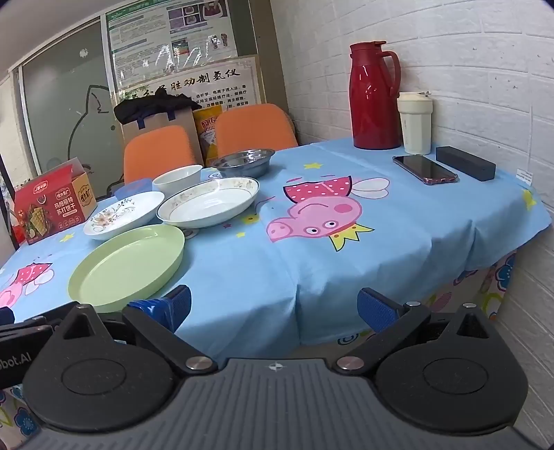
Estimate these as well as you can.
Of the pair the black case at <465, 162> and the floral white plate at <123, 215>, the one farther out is the floral white plate.
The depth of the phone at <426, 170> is 0.422 m.
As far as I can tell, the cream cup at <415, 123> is 0.500 m from the camera.
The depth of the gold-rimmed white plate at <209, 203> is 0.447 m.
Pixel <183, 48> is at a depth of 1.225 m.
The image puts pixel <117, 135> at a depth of 1.372 m.
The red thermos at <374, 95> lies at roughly 0.563 m from the camera.
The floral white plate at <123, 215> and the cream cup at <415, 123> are 0.677 m apart.
